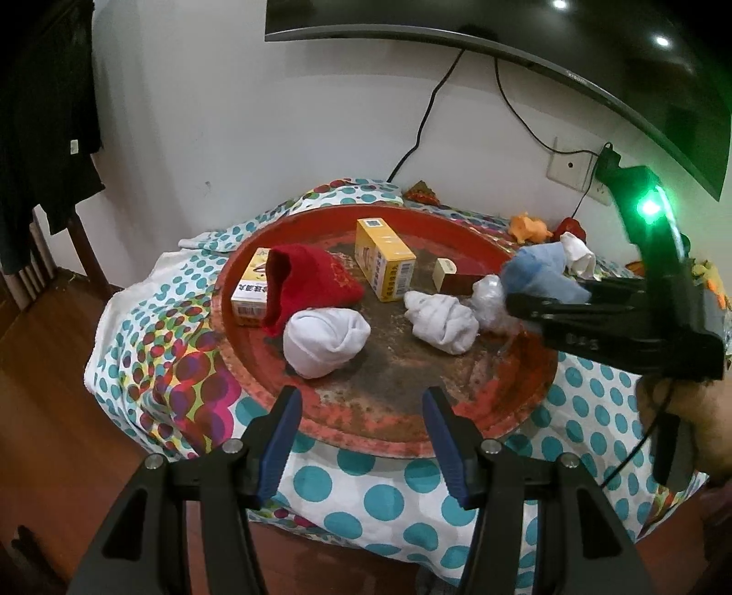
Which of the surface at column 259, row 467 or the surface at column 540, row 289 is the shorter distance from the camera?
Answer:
The surface at column 259, row 467 is nearer the lens.
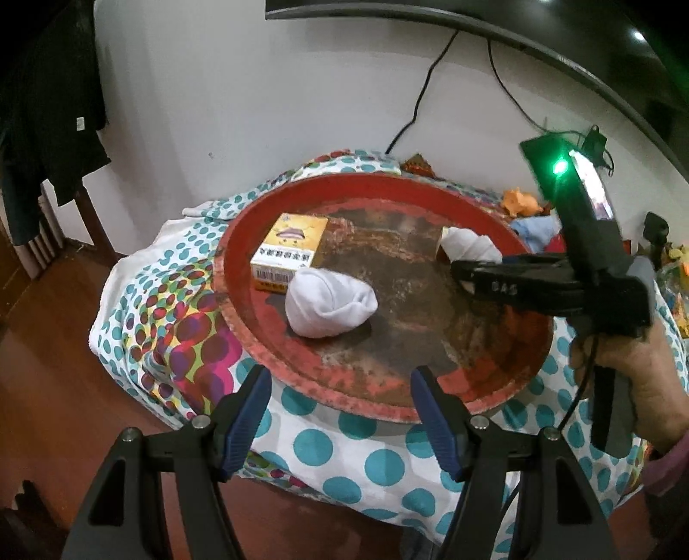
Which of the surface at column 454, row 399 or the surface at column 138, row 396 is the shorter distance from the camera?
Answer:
The surface at column 454, row 399 is nearer the lens.
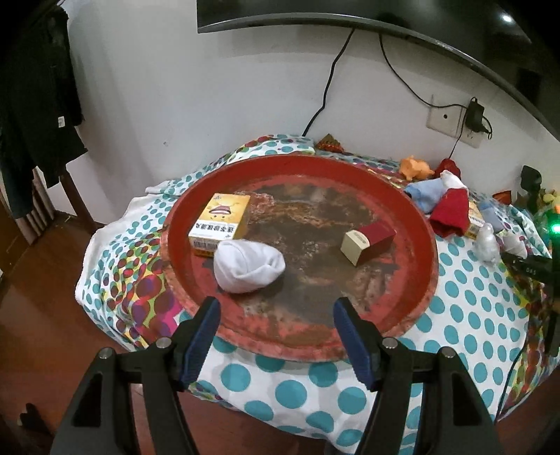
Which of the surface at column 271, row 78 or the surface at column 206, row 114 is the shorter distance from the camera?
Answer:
The surface at column 271, row 78 is nearer the lens.
